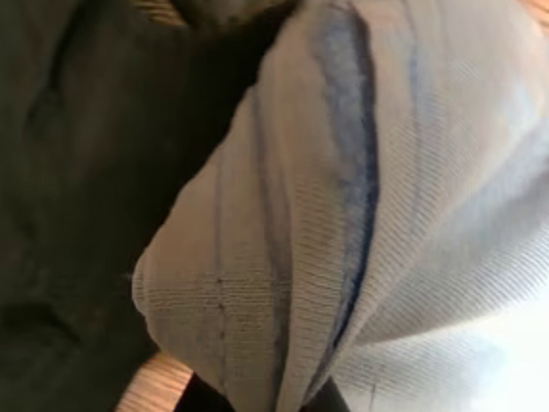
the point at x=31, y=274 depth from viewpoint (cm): 17
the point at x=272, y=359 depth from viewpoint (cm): 9
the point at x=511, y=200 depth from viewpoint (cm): 22
